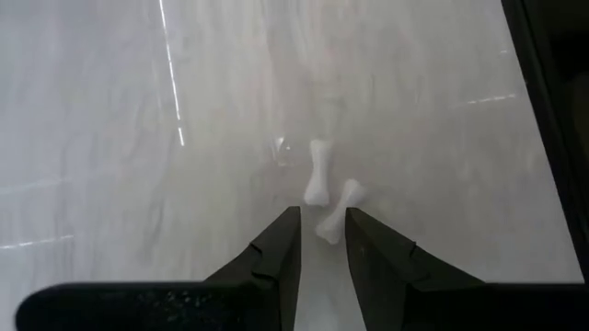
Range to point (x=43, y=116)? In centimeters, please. 11.2 centimeters
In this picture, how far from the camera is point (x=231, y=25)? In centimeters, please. 12.1 centimeters
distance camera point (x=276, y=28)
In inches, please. 4.8 inches
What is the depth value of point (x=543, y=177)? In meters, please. 0.126 meters
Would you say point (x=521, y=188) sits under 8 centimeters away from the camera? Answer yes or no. no
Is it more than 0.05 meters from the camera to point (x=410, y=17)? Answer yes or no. yes
